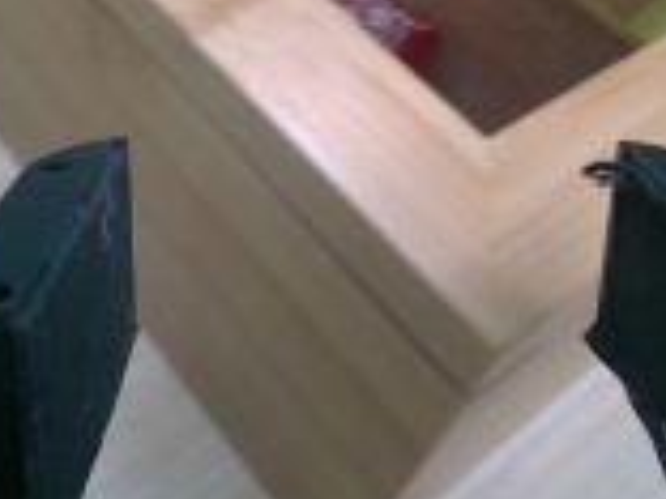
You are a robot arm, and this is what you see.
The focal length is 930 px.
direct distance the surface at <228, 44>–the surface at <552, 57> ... 79 mm
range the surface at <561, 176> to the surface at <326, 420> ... 54 mm
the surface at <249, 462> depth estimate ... 183 mm
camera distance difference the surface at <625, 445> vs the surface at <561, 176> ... 80 mm
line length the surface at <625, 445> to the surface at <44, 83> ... 144 mm
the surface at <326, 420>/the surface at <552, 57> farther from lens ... the surface at <552, 57>
